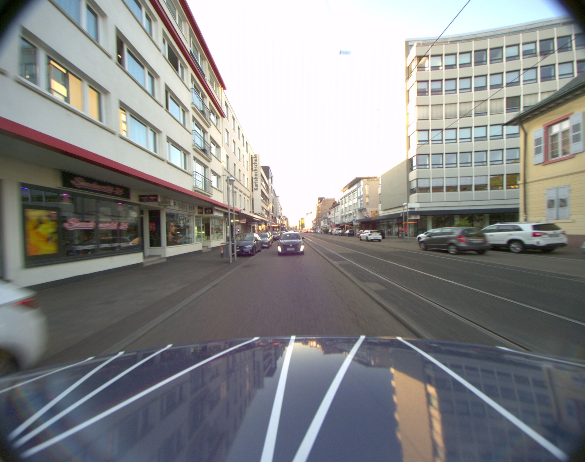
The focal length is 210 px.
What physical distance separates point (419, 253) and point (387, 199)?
2503 centimetres

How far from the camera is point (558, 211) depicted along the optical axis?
41.5 ft

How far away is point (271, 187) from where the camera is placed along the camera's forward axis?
5957cm

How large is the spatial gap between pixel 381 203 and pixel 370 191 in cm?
901

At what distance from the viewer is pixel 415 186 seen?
27.9m

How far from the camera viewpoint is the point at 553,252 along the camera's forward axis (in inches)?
439

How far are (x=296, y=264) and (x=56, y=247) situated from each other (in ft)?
27.0

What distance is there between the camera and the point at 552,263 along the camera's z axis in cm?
895

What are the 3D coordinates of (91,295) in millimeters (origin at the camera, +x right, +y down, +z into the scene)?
(-5507, 1689, 5595)

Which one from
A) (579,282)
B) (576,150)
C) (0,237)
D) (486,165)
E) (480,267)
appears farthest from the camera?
(486,165)

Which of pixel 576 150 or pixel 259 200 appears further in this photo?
pixel 259 200

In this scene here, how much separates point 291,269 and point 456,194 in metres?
28.8

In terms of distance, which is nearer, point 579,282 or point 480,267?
point 579,282

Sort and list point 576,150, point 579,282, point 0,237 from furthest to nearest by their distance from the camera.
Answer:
point 576,150 > point 579,282 > point 0,237

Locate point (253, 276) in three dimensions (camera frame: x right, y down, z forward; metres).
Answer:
(-1.53, 1.63, 7.79)

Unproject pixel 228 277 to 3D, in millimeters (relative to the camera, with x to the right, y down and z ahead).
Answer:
(-2413, 1640, 7577)

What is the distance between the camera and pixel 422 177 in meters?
27.1

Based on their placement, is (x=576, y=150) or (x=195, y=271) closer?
(x=195, y=271)

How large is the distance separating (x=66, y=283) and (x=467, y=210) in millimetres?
34458

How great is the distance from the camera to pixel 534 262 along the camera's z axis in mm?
9284

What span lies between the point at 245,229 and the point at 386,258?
21.0 m

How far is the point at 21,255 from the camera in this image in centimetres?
513

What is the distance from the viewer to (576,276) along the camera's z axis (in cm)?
660
